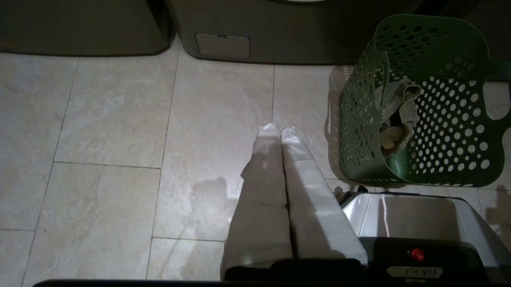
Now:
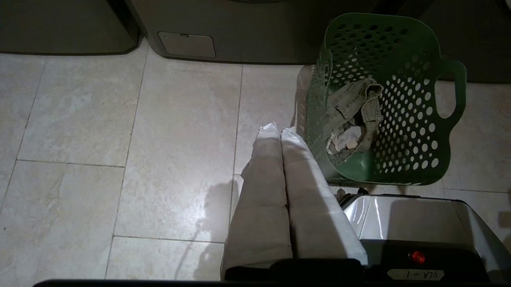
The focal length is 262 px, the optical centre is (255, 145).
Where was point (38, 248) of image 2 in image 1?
[78, 249]
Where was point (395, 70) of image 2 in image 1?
[434, 71]
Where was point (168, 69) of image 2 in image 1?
[200, 71]
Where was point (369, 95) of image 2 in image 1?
[406, 96]
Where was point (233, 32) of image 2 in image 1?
[272, 34]
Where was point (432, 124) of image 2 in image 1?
[480, 125]
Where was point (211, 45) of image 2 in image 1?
[247, 46]
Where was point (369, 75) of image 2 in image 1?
[404, 76]
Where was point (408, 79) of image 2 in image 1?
[450, 80]
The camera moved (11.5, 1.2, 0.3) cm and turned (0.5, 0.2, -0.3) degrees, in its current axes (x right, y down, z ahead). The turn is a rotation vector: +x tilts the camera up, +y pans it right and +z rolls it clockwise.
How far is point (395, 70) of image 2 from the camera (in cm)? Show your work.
Match in image 1: (434, 71)
Lens distortion: small
Corrected for the turn = (434, 71) rotated by (-0.5, -0.2, 0.3) degrees = (433, 75)
Shift in x = 433 - 395 = 38 px
Pixels from centre = 433 - 255 = 178 px
Depth = (focal length × move right - pixels from centre × move ahead) / shift = (262 × 11.5 - 178 × 0.3) / 38 = (3013 - 53.4) / 38 = 2959.6 / 38 = 77.9 cm
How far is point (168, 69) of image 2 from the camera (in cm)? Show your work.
Match in image 1: (200, 71)
Lens distortion: small
Corrected for the turn = (200, 71) rotated by (-0.5, -0.2, 0.3) degrees = (200, 73)
Shift in x = 200 - 168 = 32 px
Pixels from centre = 200 - 255 = -55 px
Depth = (focal length × move right - pixels from centre × move ahead) / shift = (262 × 11.5 - (-55) × 0.3) / 32 = (3013 - (-16.5)) / 32 = 3029.5 / 32 = 94.7 cm
